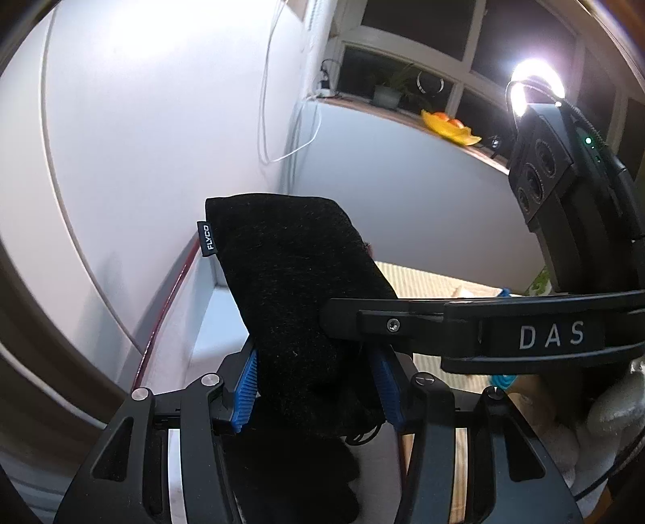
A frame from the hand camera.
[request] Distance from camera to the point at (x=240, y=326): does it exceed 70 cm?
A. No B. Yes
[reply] A
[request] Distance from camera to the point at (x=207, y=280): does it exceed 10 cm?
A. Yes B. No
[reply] A
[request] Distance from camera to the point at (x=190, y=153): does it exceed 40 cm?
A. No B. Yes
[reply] A
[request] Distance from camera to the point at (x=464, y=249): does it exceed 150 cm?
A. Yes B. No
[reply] B
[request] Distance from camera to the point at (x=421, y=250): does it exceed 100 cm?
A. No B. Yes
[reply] A
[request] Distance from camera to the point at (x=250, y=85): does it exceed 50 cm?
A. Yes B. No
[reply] B
